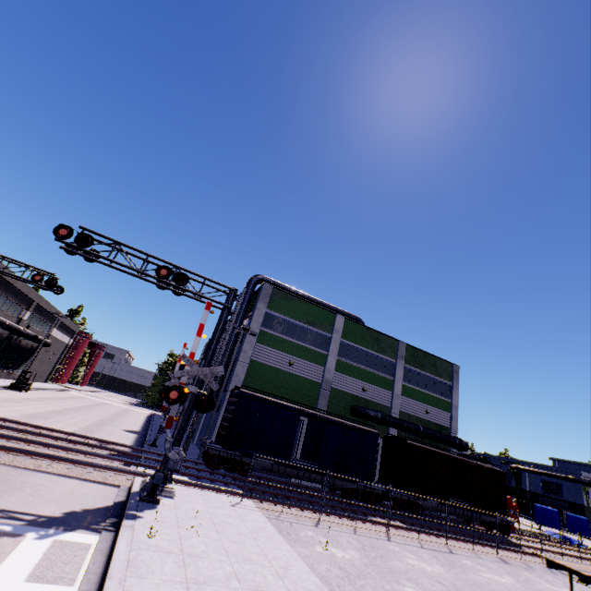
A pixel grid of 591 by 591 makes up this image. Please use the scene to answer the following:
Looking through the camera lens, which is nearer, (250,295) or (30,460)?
(30,460)

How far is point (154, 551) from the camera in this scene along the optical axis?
7.15m

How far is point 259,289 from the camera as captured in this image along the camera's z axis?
91.9 feet

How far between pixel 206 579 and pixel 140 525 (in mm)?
2891

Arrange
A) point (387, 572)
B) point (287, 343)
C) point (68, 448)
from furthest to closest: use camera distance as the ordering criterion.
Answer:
point (287, 343), point (68, 448), point (387, 572)

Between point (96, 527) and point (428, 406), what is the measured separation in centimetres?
3064

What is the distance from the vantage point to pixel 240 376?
2411 centimetres

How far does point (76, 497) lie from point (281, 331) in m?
18.7

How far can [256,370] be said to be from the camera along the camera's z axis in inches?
983

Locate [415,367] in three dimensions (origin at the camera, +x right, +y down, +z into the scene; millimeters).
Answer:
(12950, 7750, 32000)

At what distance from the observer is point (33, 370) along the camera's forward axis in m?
46.8

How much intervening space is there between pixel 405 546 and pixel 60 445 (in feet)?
56.5

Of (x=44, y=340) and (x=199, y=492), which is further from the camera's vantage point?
(x=44, y=340)

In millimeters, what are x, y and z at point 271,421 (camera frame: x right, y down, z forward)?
(-1594, 8211, 19250)

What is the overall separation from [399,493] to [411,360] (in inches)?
545

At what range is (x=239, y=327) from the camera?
86.1ft

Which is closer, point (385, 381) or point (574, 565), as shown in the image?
point (574, 565)

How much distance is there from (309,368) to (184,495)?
16105 mm

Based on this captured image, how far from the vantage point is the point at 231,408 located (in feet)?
63.8

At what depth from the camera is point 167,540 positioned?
7879mm

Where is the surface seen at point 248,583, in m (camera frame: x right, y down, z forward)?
(-1.09, 6.75, 6.94)

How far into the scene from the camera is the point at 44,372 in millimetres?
51312

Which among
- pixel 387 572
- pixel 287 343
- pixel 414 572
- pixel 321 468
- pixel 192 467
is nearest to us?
pixel 387 572
